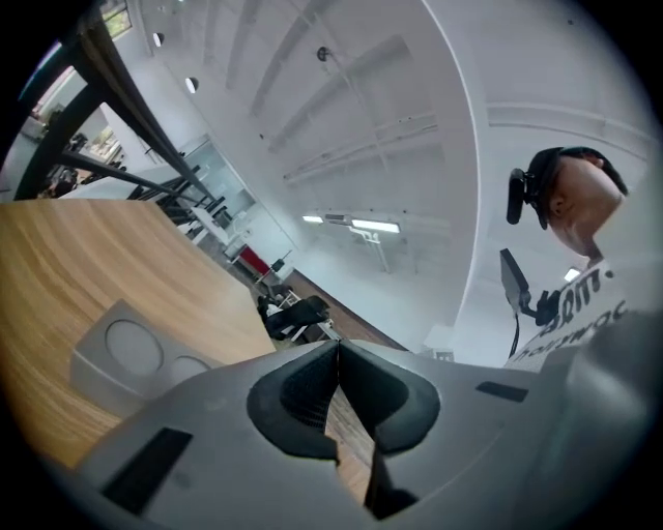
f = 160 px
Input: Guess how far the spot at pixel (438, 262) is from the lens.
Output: approximately 3118 millimeters
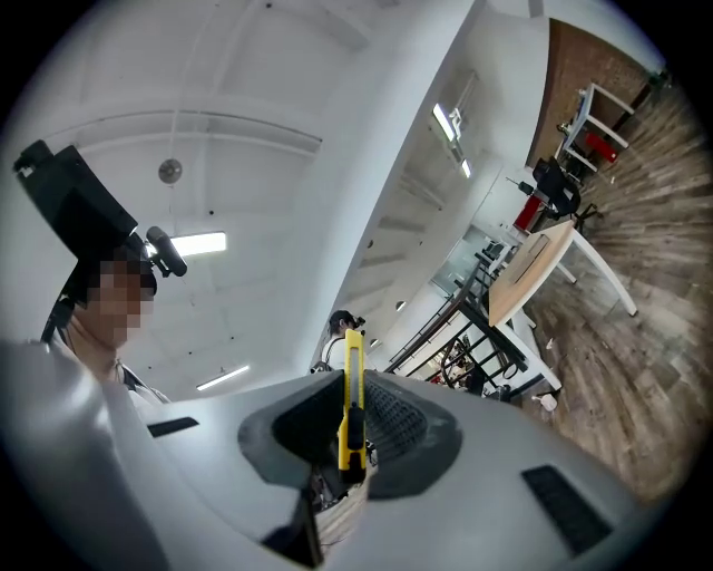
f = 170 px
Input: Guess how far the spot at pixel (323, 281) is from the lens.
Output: approximately 2441 millimeters
